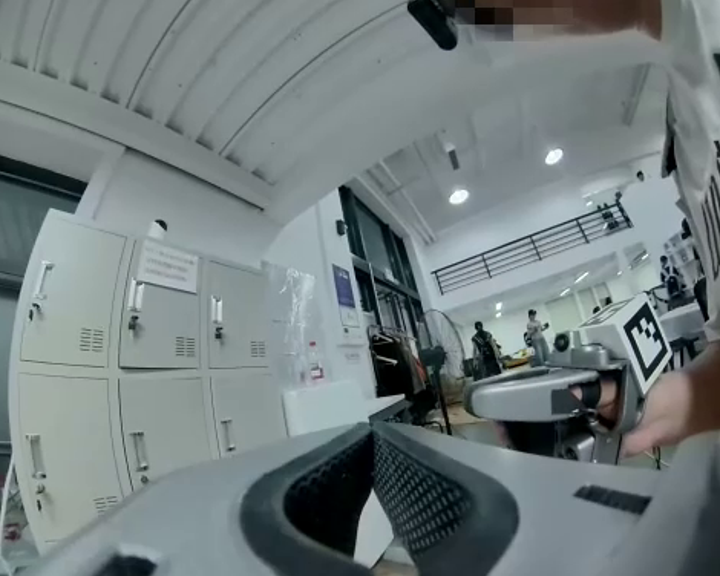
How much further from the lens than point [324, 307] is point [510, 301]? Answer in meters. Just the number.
3.62
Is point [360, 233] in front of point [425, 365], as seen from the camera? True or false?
False
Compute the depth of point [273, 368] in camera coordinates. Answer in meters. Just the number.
0.89
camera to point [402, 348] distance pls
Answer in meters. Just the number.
2.33
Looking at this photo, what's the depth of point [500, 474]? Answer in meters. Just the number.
0.05
